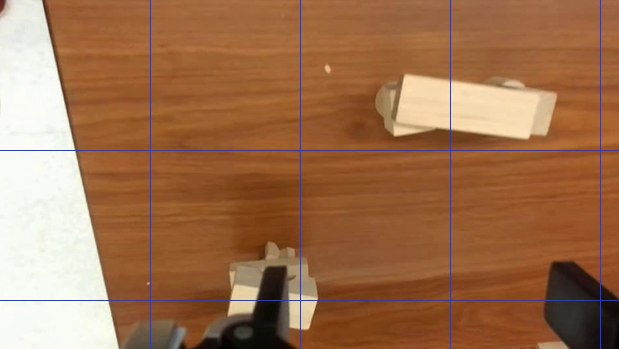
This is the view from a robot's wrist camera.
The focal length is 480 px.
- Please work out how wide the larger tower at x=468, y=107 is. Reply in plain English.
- Best guess: 1.2 inches.
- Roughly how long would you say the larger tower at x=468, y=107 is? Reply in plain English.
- It comes to about 4.9 inches.
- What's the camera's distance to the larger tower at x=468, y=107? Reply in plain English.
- It's about 11.6 inches away.
